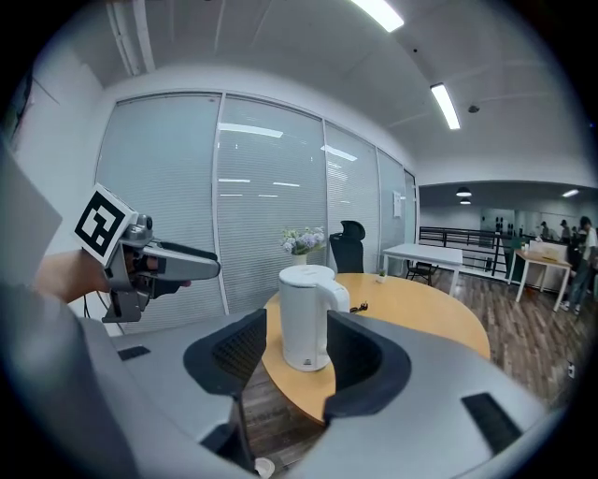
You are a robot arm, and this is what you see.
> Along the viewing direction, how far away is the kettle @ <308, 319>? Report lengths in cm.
Looks like 26.8 cm.
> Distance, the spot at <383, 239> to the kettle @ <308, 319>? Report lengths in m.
They're about 2.246 m apart.
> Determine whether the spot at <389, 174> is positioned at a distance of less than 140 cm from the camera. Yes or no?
no
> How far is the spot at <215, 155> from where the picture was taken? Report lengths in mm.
It's about 914 mm away.
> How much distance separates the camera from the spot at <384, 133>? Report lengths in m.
It's 1.962 m away.
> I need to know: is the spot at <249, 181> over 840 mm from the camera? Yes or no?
yes
